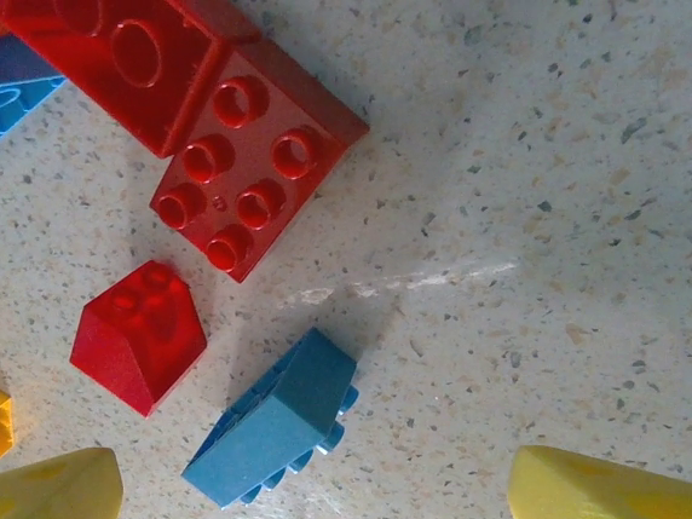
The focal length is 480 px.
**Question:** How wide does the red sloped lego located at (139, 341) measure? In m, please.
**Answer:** Just about 0.038 metres.

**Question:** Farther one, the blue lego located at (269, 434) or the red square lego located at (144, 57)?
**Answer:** The blue lego is more distant.

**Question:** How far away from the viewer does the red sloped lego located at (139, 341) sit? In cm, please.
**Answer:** Somewhere near 14.0 centimetres.

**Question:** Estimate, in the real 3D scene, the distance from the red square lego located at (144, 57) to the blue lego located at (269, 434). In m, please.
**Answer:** roughly 0.098 metres

